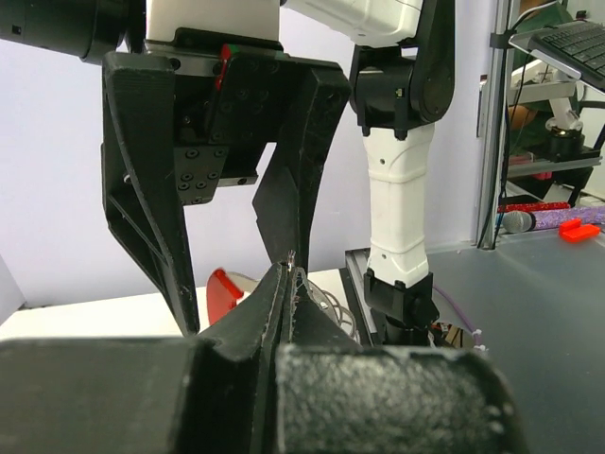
* **how much farther point (68, 183) is than point (424, 440):** 70 centimetres
* **how much farther point (254, 239) is than point (187, 141):** 62 centimetres
* **how much farther point (97, 266) is than point (152, 250):** 64 centimetres
